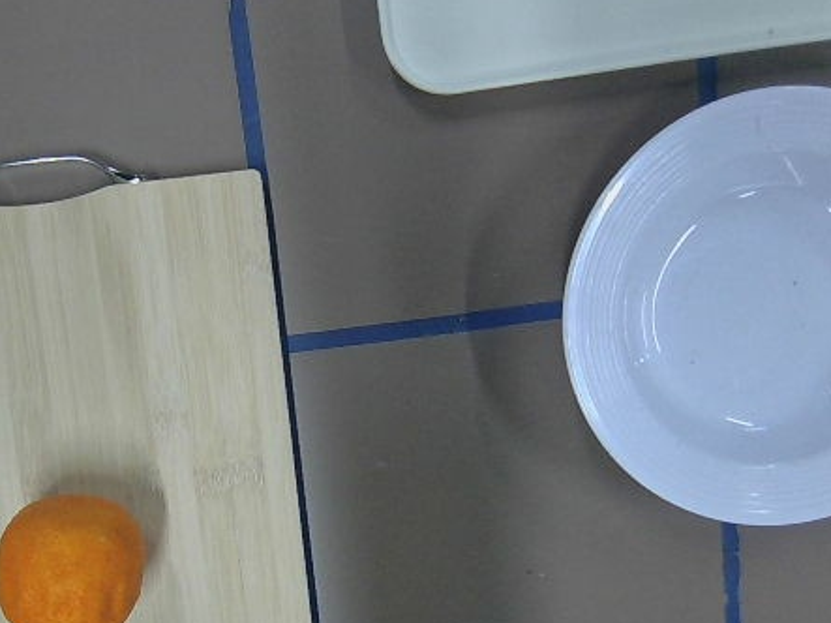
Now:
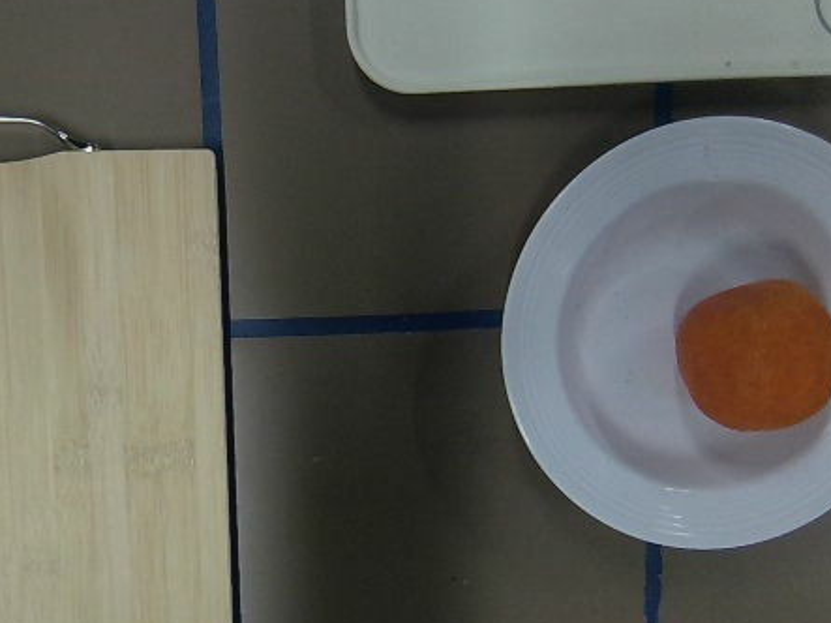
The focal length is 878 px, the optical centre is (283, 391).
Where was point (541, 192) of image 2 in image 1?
[589, 180]
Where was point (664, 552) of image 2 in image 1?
[741, 531]
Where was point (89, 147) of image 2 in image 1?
[136, 178]
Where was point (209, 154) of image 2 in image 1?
[254, 174]
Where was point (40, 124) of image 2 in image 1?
[86, 161]
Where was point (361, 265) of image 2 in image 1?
[413, 270]
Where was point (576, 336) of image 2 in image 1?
[637, 323]
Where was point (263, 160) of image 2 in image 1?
[308, 174]
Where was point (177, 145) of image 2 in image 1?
[222, 168]
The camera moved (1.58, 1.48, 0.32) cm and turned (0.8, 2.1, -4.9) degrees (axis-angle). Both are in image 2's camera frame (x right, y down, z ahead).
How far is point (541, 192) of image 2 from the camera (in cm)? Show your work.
Match in image 1: (589, 180)
Lens distortion: small
With the camera's turn undone = (589, 180) rotated by (-0.8, -2.1, 4.9) degrees = (569, 221)
Disparity in y = 221 − 192 = 29 px
Pixels from centre = 221 − 391 = -170 px
Depth = (focal length × move down − pixels from centre × move ahead) / disparity = (878 × 1.48 − (-170) × 0.32) / 29 = (1299.44 − (-54.4)) / 29 = 1353.84 / 29 = 46.7 cm
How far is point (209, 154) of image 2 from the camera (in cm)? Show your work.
Match in image 1: (254, 174)
Lens distortion: small
With the camera's turn undone = (254, 174) rotated by (-0.8, -2.1, 4.9) degrees = (240, 184)
Disparity in x = 240 − 209 = 31 px
Pixels from centre = 240 − 283 = -43 px
Depth = (focal length × move right − pixels from centre × move ahead) / disparity = (878 × 1.58 − (-43) × 0.32) / 31 = (1387.24 − (-13.76)) / 31 = 1401 / 31 = 45.2 cm
